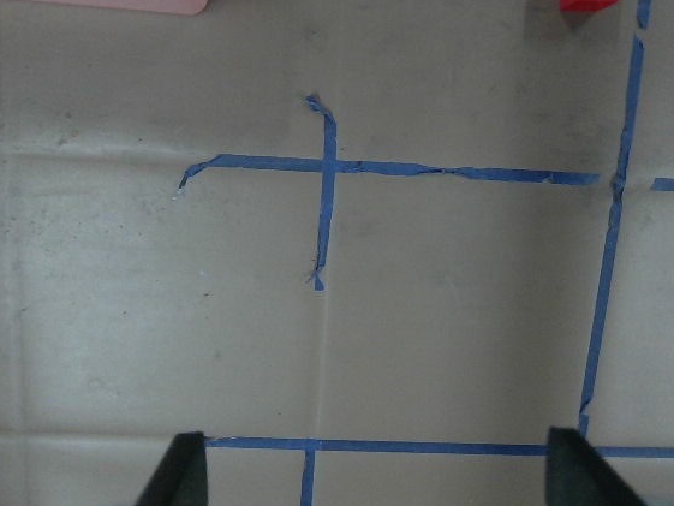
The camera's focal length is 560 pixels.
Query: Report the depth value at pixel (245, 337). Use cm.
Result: 46.2 cm
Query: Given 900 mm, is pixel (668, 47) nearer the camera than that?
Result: yep
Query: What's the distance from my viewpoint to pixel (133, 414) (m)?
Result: 0.470 m
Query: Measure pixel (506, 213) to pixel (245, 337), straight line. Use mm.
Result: 236 mm
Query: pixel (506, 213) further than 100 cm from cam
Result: nope
